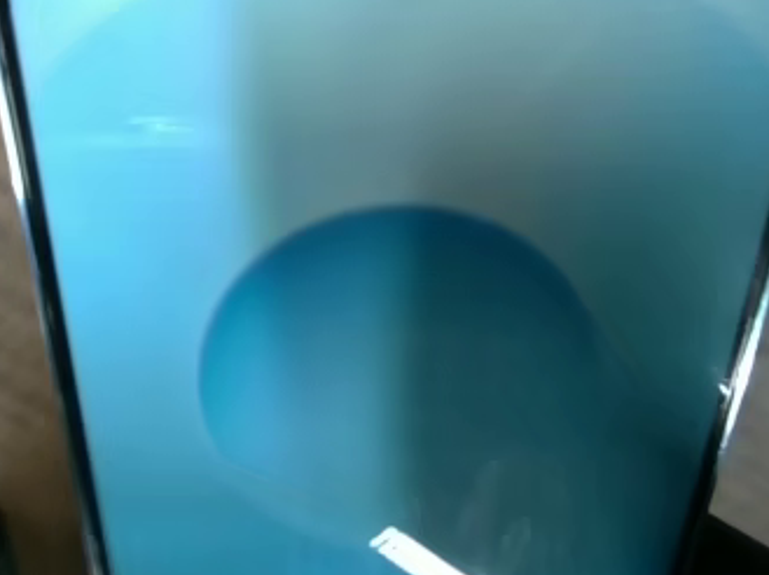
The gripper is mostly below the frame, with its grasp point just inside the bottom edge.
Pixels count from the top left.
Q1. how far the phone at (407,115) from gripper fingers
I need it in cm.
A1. around 6 centimetres

